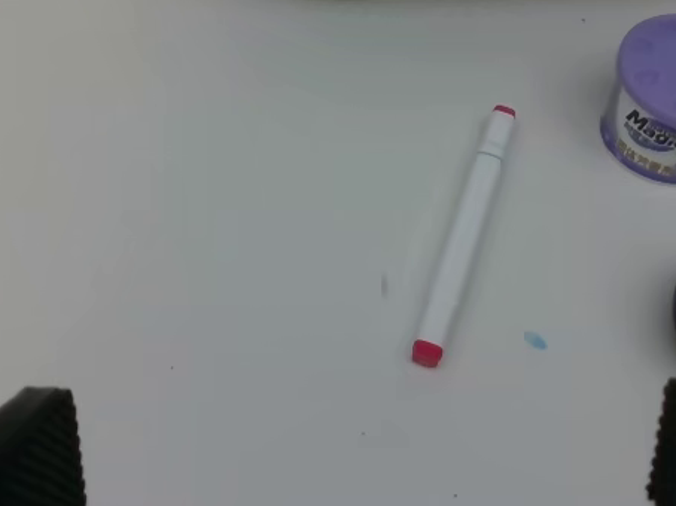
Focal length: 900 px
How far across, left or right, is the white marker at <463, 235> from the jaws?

It comes to 2.9 inches right.

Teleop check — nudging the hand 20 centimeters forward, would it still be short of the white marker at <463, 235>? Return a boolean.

true

